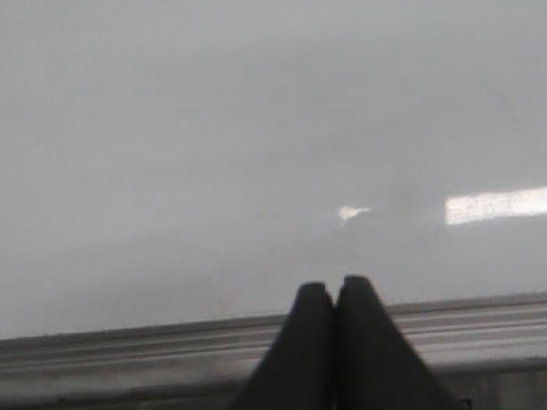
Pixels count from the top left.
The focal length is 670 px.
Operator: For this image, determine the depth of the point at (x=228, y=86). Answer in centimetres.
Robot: Approx. 19.7cm
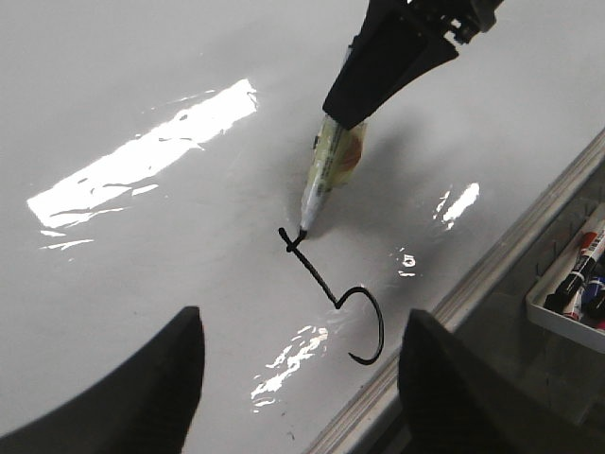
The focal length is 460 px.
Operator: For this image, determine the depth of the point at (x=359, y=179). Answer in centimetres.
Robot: Approx. 32.1cm
